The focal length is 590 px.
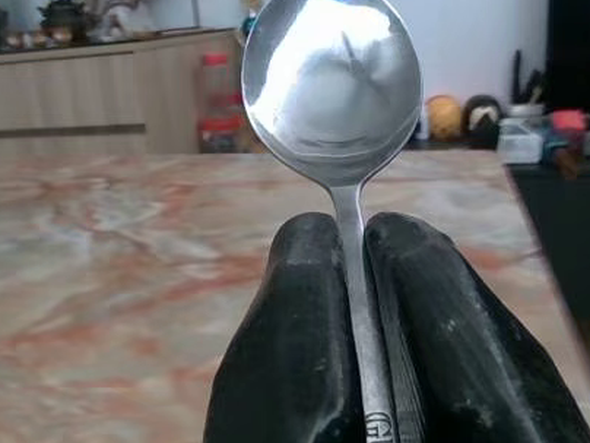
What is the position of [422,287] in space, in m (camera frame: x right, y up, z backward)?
(0.016, -0.008, -0.075)

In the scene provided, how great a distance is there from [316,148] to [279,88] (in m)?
0.01

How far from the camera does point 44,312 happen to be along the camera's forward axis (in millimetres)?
457

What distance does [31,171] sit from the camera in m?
0.91

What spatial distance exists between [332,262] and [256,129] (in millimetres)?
51

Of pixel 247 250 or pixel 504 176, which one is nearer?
pixel 247 250

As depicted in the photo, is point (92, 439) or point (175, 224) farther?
point (175, 224)

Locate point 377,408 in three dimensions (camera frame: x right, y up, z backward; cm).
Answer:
(1.0, -2.3, -7.4)

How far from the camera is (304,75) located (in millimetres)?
123

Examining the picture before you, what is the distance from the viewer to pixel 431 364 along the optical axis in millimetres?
66

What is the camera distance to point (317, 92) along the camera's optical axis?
0.404 feet

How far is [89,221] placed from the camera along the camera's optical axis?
647 mm

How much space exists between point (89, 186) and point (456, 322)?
2.614 feet

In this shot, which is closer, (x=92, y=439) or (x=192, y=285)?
(x=92, y=439)

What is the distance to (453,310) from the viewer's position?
7.0 centimetres

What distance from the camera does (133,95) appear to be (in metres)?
1.28

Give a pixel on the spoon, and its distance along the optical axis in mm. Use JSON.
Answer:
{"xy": [333, 84], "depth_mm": 123}

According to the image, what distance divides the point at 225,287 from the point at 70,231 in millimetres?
232
